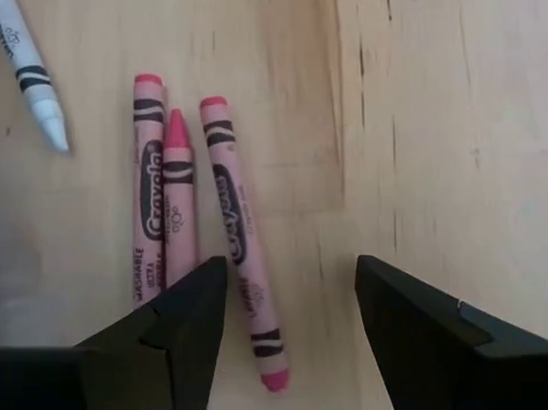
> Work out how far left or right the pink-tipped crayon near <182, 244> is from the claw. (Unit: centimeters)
Roughly 3.2 centimeters to the left.
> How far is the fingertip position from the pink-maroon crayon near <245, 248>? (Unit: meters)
Approximately 0.017 meters.
